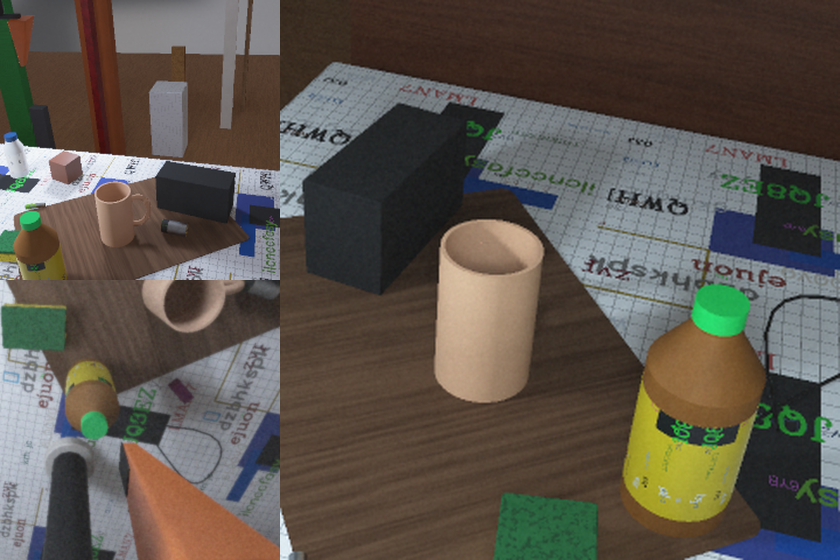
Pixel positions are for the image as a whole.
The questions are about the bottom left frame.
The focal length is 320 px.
The sponge near (33,327) sits 0.417 m from the camera.
The spot at pixel (165,392) sits 0.534 m from the camera.
The block near (181,391) sits 0.517 m from the camera.
The mug near (186,294) sits 0.464 m from the camera.
The bottle near (90,398) sits 0.377 m from the camera.
The spot at pixel (268,293) sits 0.466 m from the camera.
Relative to the camera, the spot at pixel (263,542) sits at a depth of 0.079 m.
The spot at pixel (273,432) is at a depth of 0.608 m.
